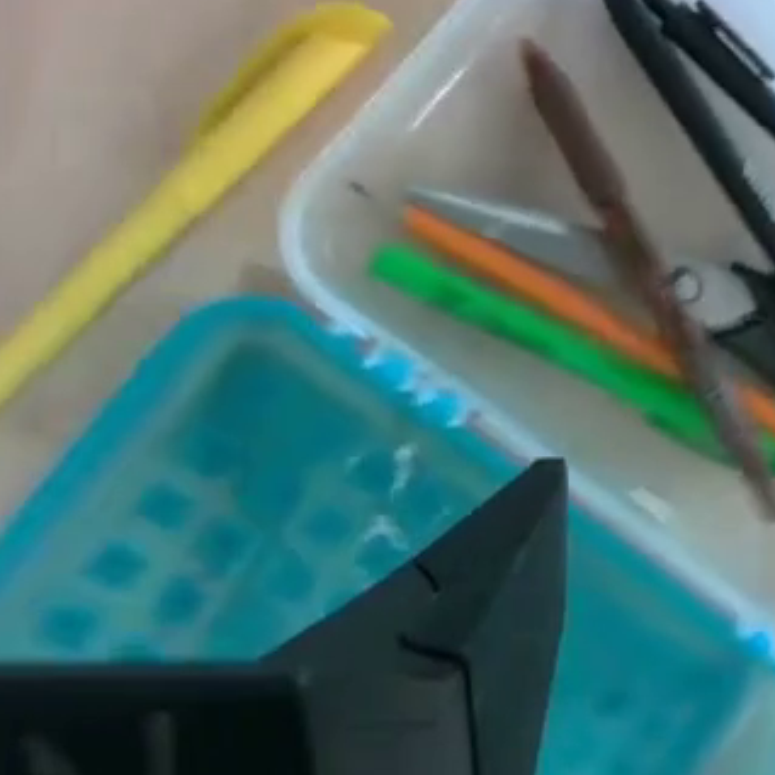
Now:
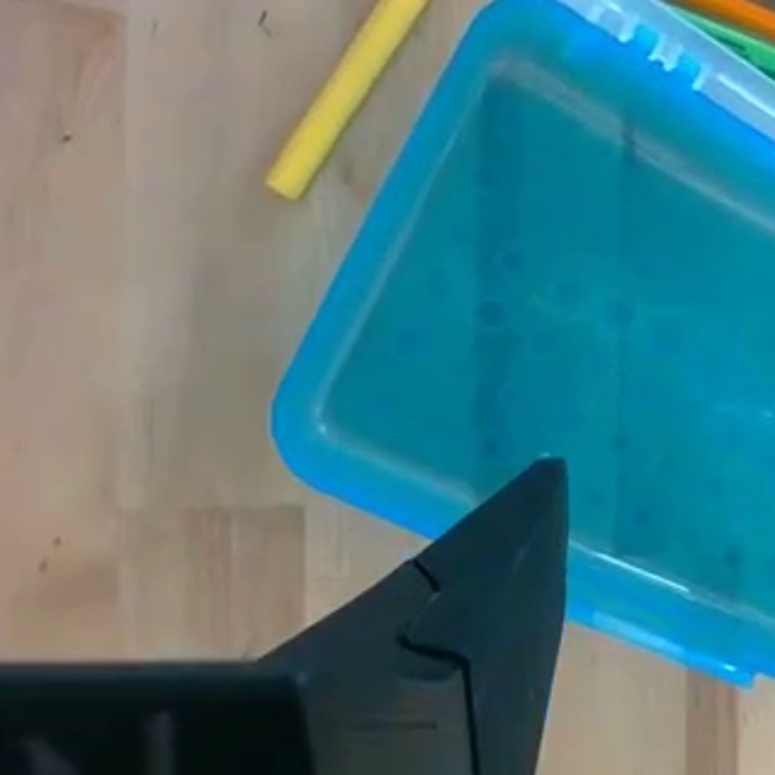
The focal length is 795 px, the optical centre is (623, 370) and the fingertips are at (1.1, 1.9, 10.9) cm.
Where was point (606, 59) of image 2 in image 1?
[359, 367]
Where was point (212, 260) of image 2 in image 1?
out of view
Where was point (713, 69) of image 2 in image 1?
[477, 409]
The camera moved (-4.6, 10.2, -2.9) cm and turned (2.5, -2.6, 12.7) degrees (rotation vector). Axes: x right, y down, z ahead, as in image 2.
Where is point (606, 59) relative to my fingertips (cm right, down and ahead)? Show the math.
Same point in image 1: (359, 367)
Lens distortion: small
Without the rotation = (359, 367) rotated by (-2.5, 2.6, -12.7) degrees = (407, 455)
Shift in y = 455 - 59 = 396 px
Pixels from centre = 455 - 370 = 85 px
Depth = (focal length * move down - pixels from centre * move ahead) / shift = (795 * 10.2 - 85 * (-2.9)) / 396 = (8109 - (-246.5)) / 396 = 8355.5 / 396 = 21.1 cm
Right of the camera = (x - centre x) * depth / focal length = (606 - 623) * 21.1 / 795 = -0.5 cm
Down from the camera = (y - centre y) * depth / focal length = (59 - 370) * 21.1 / 795 = -8.3 cm
Offset = (right, down, depth) - fingertips = (-0.5, -8.3, 21.1) - (1.1, 1.9, 10.9) = (-1.6, -10.2, 10.2) cm
Between the fingers? no
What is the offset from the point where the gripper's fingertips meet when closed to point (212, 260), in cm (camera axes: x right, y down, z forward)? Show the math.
Same point in image 1: out of view, so can't triangulate
Estimated depth ≈ 20.3 cm
Right of the camera = (x - centre x) * depth / focal length = (212 - 623) * 20.3 / 795 = -10.5 cm
Down from the camera = (y - centre y) * depth / focal length = (260 - 370) * 20.3 / 795 = -2.8 cm
Offset = (right, down, depth) - fingertips = (-10.5, -2.8, 20.3) - (1.1, 1.9, 10.9) = (-11.6, -4.7, 9.4) cm
Between the fingers? no
